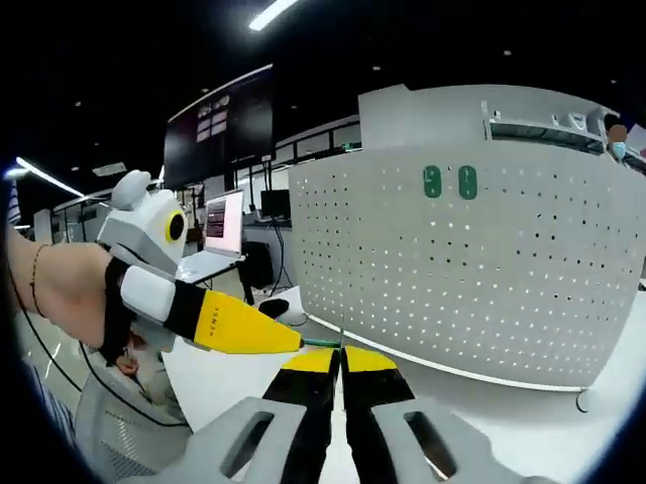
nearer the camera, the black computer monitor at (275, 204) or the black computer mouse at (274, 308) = The black computer mouse.
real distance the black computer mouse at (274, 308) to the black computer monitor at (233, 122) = 596 mm.
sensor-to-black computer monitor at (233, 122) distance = 547 mm.
